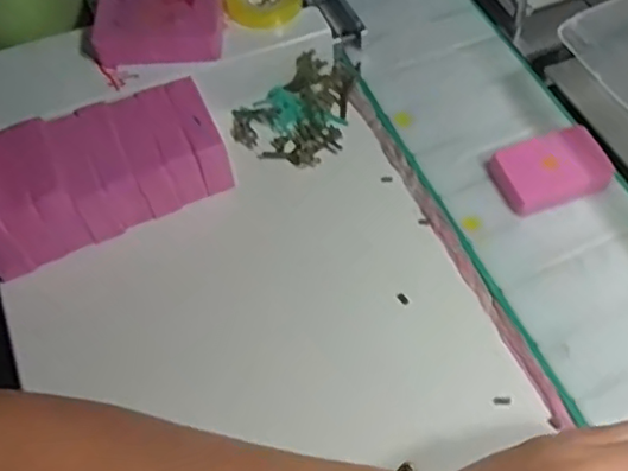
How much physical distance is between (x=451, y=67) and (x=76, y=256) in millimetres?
290

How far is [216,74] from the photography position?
48.9cm

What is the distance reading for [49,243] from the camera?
44.6 cm

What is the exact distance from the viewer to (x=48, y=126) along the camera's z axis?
0.464 meters

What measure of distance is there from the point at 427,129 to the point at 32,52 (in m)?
0.267

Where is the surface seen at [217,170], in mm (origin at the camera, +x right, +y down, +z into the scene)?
(-59, -41, 464)

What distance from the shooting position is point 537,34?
542 mm

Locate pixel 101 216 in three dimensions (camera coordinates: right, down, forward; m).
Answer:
(-0.125, -0.012, 0.450)

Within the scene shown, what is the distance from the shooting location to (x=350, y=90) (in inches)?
20.54

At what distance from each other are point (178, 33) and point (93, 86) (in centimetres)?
6.4

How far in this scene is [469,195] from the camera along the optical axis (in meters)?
0.455

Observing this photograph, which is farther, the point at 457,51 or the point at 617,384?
the point at 457,51

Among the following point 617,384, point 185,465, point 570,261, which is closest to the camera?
point 185,465

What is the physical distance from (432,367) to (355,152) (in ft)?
0.533

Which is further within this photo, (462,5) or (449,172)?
(462,5)

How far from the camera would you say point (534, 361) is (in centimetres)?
39.5

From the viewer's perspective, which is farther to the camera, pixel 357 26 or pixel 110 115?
pixel 357 26

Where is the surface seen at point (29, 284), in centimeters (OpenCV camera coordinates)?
(-17.0, 2.9, 46.1)

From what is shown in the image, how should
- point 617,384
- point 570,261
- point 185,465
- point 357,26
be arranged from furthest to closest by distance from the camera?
point 357,26
point 570,261
point 617,384
point 185,465

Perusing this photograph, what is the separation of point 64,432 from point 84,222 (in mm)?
151

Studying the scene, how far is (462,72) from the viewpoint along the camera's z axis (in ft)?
1.706

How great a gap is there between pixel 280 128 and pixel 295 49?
0.182 ft

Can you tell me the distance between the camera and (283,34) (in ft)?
1.637
